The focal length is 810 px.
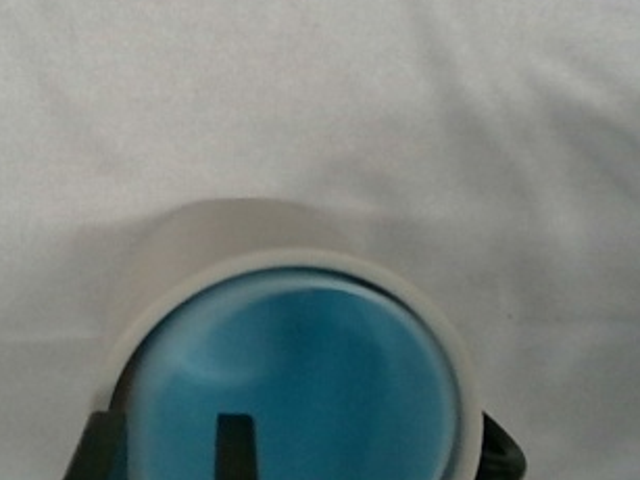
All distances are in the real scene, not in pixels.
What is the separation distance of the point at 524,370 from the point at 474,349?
0.02 meters

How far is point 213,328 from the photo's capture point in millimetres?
207

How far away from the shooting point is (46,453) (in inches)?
10.56

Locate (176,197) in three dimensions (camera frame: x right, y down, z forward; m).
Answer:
(-0.047, -0.014, 0.258)

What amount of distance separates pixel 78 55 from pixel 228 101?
0.162ft

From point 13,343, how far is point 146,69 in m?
0.10

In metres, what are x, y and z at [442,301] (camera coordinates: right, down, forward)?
(0.042, 0.021, 0.289)

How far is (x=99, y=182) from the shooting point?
251 millimetres

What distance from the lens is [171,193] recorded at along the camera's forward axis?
0.846 feet

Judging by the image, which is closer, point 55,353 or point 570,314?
point 55,353

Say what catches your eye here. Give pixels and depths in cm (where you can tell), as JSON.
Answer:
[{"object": "blue cup", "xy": [288, 420], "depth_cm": 22.0}, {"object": "white mug", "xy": [267, 293]}]

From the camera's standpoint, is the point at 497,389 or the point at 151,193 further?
the point at 497,389

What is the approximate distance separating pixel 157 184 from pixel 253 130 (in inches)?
1.40

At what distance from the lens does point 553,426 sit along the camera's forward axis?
0.31 m

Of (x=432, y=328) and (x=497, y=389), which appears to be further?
(x=497, y=389)

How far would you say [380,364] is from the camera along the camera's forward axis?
0.701ft

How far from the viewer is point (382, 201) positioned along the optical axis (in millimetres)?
275

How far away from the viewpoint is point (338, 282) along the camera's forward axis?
19.2 cm
